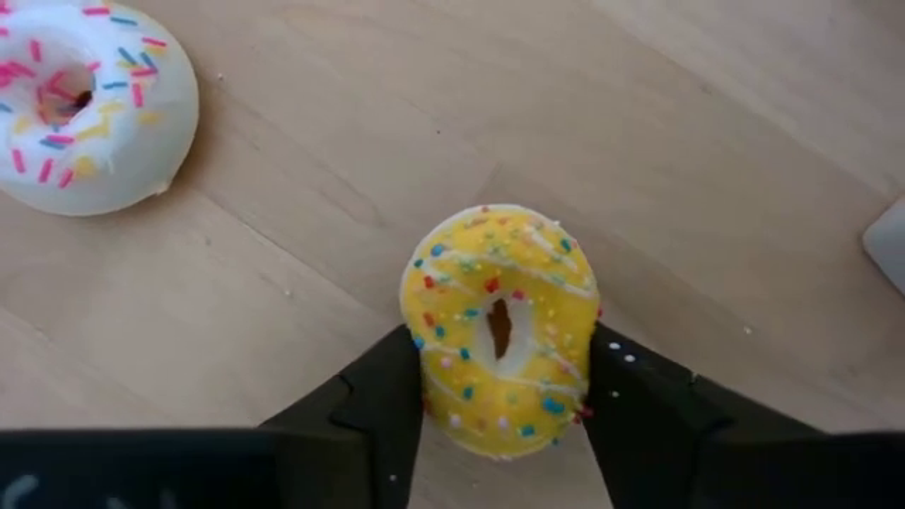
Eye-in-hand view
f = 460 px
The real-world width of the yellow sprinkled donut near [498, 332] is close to four centimetres.
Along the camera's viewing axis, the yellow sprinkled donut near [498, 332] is nine centimetres out.
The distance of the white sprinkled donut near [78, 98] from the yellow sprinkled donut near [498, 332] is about ten centimetres.
